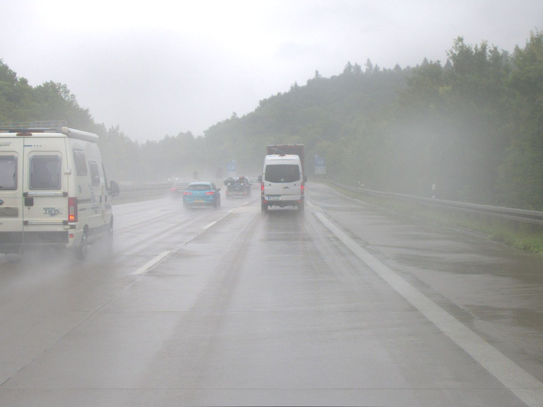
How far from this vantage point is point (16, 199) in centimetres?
2000

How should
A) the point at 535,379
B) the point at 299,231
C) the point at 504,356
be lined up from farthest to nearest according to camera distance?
the point at 299,231
the point at 504,356
the point at 535,379

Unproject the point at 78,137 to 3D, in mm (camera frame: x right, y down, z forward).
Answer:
(-3470, -1171, 20900)

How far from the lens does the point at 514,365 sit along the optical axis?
9.87 m

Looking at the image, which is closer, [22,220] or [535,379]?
[535,379]

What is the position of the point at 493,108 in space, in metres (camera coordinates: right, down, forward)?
(13.11, -5.58, 68.38)

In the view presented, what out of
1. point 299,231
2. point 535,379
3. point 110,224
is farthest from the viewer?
point 299,231

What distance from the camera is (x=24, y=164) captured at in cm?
2007

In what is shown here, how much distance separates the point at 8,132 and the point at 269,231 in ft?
105

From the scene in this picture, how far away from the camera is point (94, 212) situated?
71.1ft

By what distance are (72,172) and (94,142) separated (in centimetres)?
288

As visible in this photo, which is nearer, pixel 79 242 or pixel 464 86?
pixel 79 242

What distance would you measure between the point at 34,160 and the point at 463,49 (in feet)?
174

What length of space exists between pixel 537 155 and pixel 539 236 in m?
18.1

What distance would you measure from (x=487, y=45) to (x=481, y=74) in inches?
72.4

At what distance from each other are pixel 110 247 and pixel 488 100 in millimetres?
50971

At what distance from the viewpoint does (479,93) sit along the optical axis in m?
67.9

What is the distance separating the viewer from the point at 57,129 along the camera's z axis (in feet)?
66.3

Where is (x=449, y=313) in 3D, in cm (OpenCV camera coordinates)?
(209, 129, 1363)

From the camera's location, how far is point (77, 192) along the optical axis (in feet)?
66.3

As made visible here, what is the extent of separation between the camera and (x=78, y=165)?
20.4 meters

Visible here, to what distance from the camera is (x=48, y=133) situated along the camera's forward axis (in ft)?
66.6

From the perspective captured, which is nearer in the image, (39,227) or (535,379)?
(535,379)
